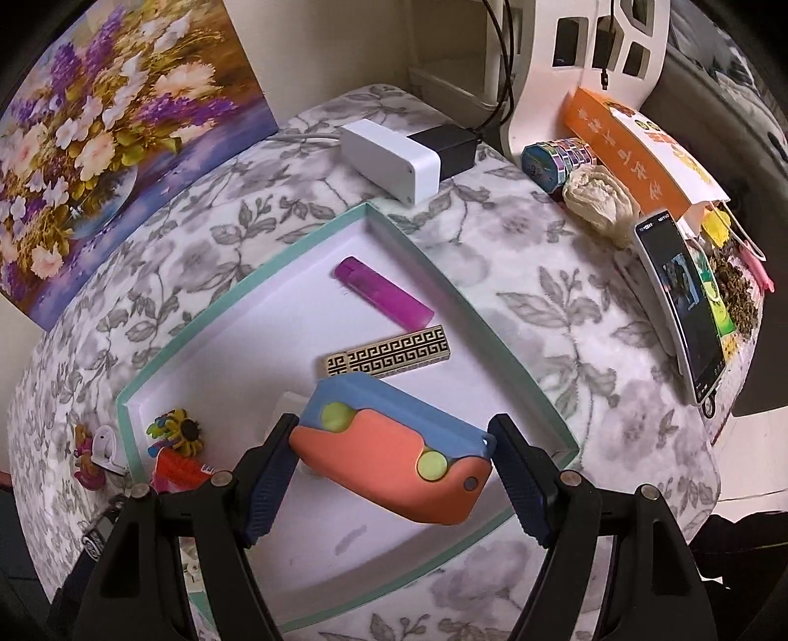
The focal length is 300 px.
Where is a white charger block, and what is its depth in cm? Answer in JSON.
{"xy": [389, 160], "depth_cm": 22.2}
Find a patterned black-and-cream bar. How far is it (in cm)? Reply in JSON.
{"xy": [389, 357], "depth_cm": 18.7}
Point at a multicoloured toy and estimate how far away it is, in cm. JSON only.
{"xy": [177, 431], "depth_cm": 16.9}
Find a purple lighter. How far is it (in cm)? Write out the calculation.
Pixel: (384, 293)
Endpoints: (373, 307), (391, 282)
Size in the image = √((391 - 373)² + (307 - 282)²) = 31 px
Physical size ≈ 2.2 cm
Distance from the camera = focal length · physical size / size in the image = 300 · 2.2 / 31 = 21.3 cm
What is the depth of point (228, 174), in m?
0.307
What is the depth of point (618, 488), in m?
0.153
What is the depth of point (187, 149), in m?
0.275
